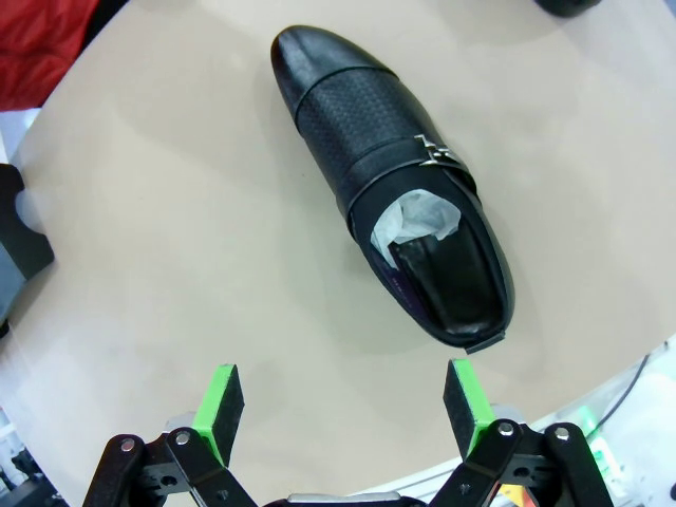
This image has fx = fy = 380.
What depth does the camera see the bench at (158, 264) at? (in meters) 0.358
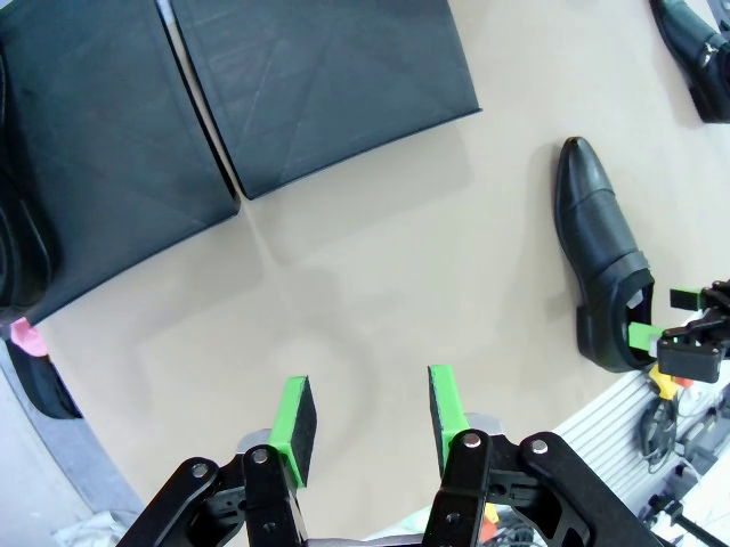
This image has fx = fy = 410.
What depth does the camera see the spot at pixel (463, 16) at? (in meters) 0.380
